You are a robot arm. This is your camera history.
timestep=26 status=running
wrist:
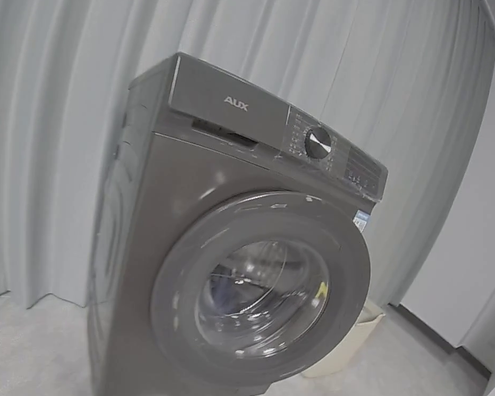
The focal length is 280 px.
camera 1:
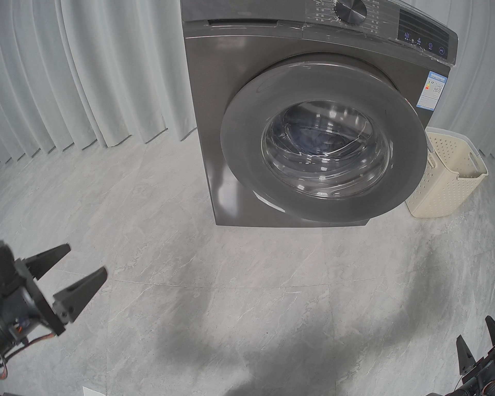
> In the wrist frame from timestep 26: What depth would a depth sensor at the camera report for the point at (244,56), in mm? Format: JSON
{"value_mm": 956}
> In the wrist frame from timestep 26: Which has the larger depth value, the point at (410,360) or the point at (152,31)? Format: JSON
{"value": "point at (410,360)"}
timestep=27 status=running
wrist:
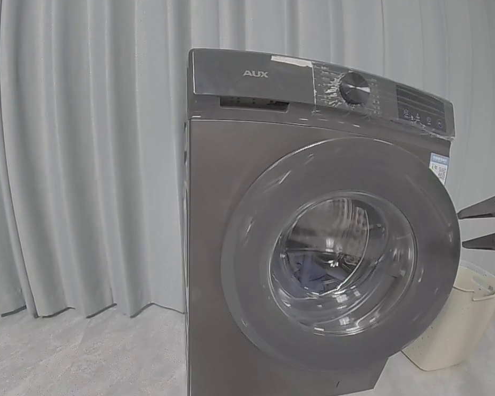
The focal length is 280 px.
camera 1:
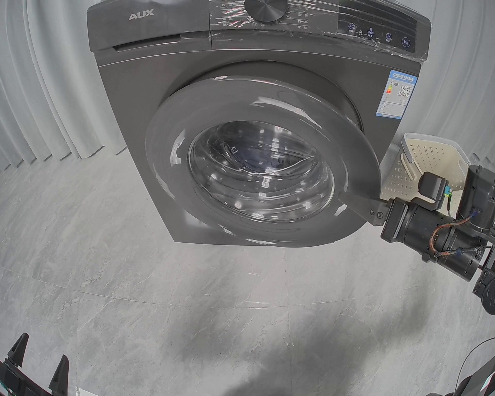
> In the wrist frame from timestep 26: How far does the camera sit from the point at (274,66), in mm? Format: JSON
{"value_mm": 1057}
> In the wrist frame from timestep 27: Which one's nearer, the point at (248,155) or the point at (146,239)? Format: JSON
{"value": "point at (248,155)"}
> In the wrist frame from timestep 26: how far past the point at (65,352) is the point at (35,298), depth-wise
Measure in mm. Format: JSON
{"value_mm": 128}
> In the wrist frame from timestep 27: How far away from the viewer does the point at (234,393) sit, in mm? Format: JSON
{"value_mm": 604}
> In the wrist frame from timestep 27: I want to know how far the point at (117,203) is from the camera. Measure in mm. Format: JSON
{"value_mm": 908}
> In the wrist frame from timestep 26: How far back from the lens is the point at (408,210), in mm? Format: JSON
{"value_mm": 1952}
